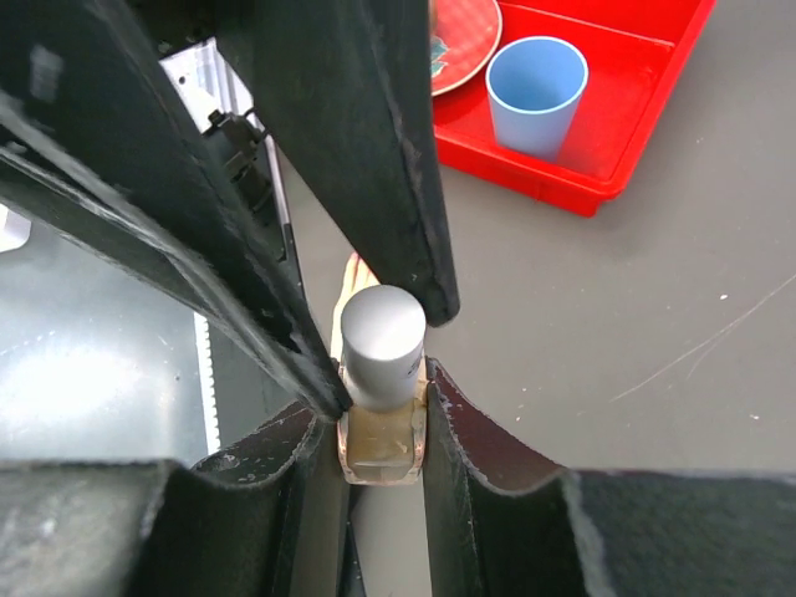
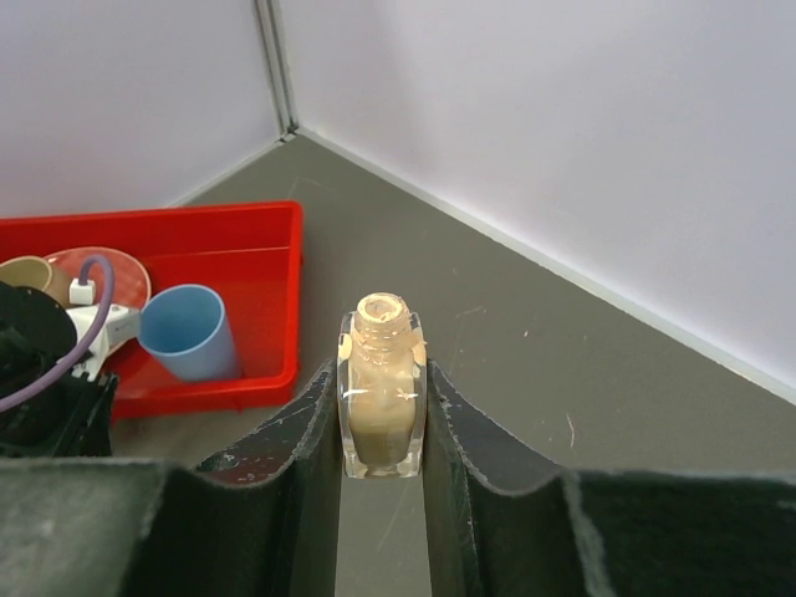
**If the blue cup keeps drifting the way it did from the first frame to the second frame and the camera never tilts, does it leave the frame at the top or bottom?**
bottom

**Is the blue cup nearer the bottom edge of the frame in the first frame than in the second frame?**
no

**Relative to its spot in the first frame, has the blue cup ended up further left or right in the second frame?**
left

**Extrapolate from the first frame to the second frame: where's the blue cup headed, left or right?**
left

